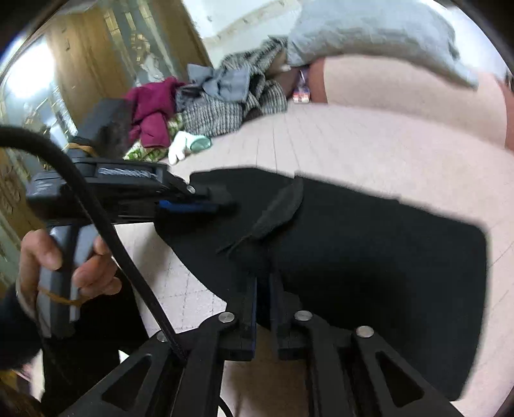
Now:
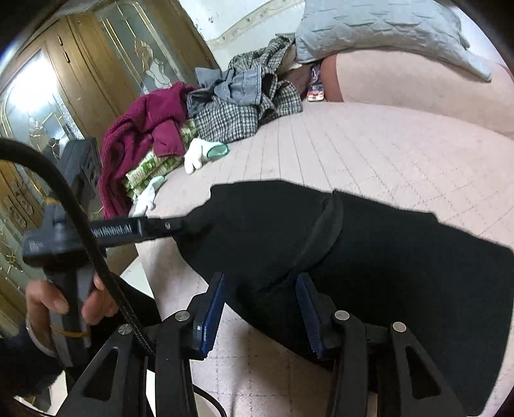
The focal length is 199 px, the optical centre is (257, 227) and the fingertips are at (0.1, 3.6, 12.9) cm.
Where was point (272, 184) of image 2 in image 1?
[245, 171]
